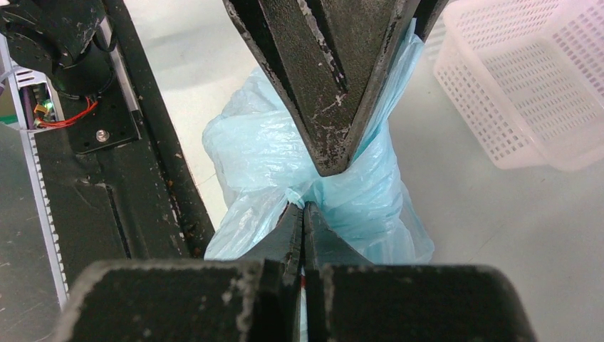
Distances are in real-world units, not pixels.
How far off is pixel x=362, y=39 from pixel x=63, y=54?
32 centimetres.
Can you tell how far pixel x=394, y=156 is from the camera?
15 centimetres.
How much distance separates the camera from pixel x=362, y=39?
10 centimetres.
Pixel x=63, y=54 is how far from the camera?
29 centimetres.
